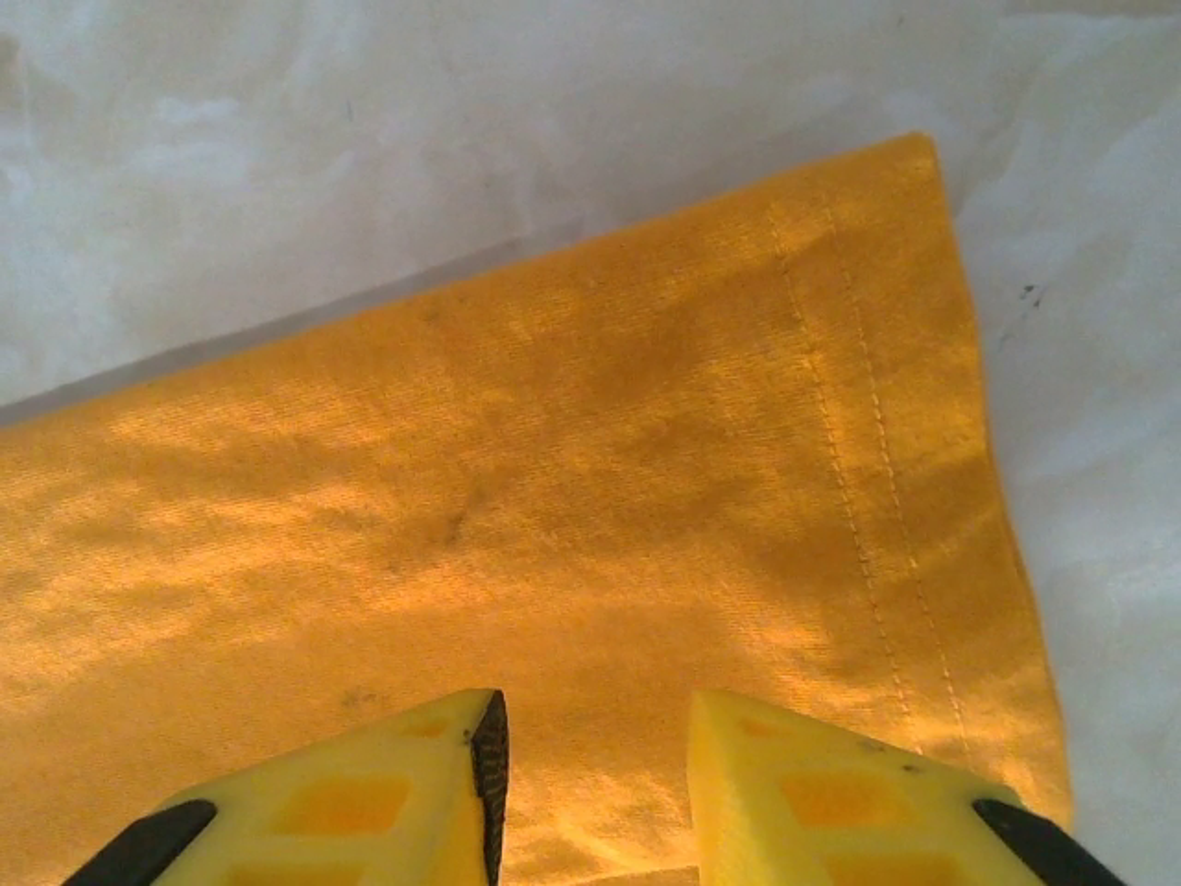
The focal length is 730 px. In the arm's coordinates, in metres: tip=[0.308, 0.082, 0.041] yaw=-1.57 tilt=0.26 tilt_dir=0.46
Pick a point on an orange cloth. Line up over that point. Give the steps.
Orange cloth: pixel (650, 462)
Where the gripper would land: (614, 625)
Error right in the picture ≈ 0.005 m
Error up in the picture ≈ 0.028 m
Picture right, in the arm's axes = (cos(yaw), sin(yaw)) = (cos(-1.57), sin(-1.57)) = (0.001, -1.000)
Picture up, in the arm's axes = (-sin(yaw), cos(yaw)) = (1.000, 0.001)
Move = error right × picture right + error up × picture up = 0.005 × (0.001, -1.000) + 0.028 × (1.000, 0.001) = (0.028, -0.005) m
New position = tip + move = (0.308, 0.082) + (0.028, -0.005) = (0.336, 0.077) m
Length of the move = √(0.028² + (-0.005)²) = 0.028 m
Lined up before the move (within 0.02 m)? 0.028 ≥ 0.02, so no
